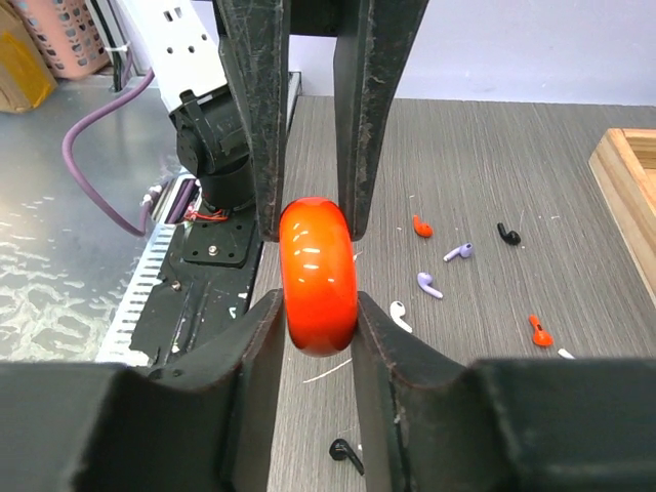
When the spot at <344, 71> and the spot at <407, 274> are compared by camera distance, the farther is the spot at <407, 274>.
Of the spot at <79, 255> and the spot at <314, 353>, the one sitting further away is the spot at <79, 255>.
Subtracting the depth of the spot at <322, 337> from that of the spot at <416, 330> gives 27 cm.
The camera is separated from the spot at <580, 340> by 37 cm.
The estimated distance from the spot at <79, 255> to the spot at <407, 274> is 36 cm.
